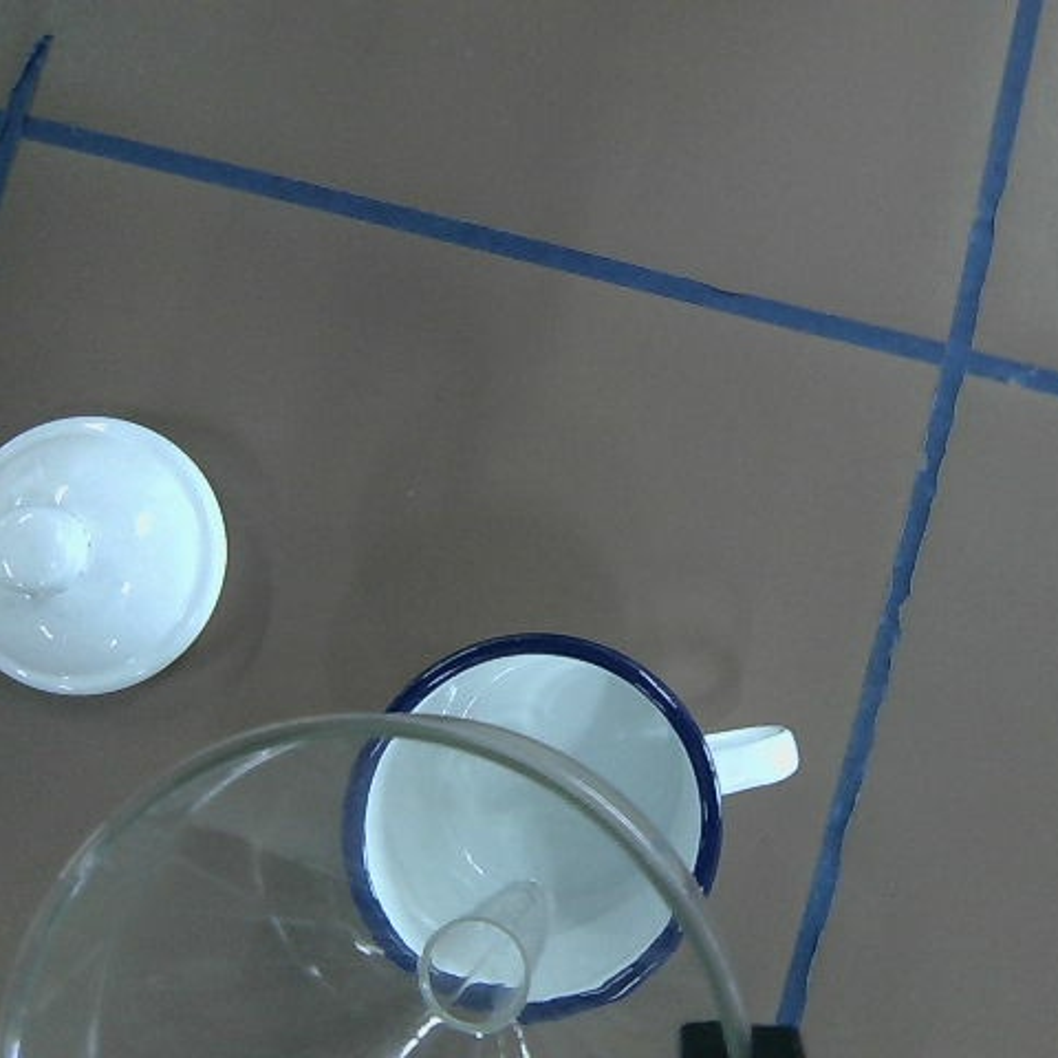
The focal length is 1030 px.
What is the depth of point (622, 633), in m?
0.402
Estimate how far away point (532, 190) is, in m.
0.416
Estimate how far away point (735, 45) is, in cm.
42.0
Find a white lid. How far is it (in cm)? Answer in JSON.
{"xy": [91, 523], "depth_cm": 39.0}
